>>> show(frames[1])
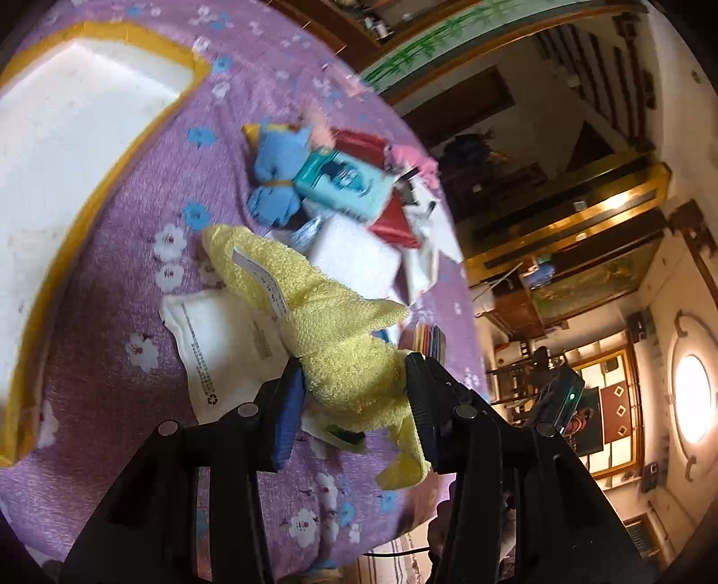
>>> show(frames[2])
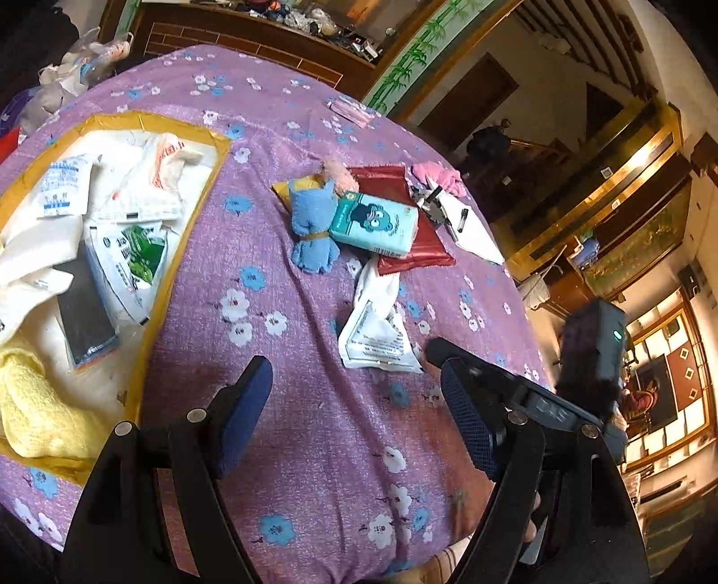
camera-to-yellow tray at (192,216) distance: 0.155 m
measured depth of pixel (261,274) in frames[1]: 0.120 m
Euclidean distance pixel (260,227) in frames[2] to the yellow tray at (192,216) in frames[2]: 0.089 m
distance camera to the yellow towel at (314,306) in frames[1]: 0.116 m
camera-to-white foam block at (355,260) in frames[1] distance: 0.199 m
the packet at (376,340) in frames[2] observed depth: 0.235 m
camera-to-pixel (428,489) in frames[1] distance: 0.230 m
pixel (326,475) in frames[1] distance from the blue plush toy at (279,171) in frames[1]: 0.222 m
